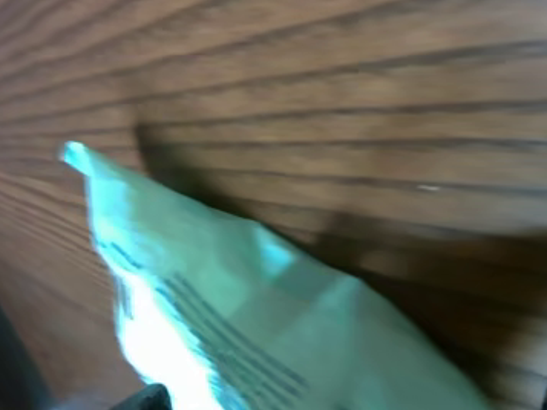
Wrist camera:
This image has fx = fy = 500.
Give me the range from the camera to the spot at pixel (417, 205). Answer in a sentence.
Answer: Relative to the camera, the spot at pixel (417, 205) sits at a depth of 0.089 metres.
Give me the range from the camera to the spot at pixel (541, 315). Answer in a sentence.
Answer: Relative to the camera, the spot at pixel (541, 315) sits at a depth of 0.080 metres.
Give me the range from the camera to the spot at pixel (247, 274). Answer in a sentence.
Answer: Relative to the camera, the spot at pixel (247, 274) sits at a depth of 0.113 metres.
Give me the range from the camera to the spot at pixel (184, 317). Answer in a sentence.
Answer: Relative to the camera, the spot at pixel (184, 317) sits at a depth of 0.107 metres.
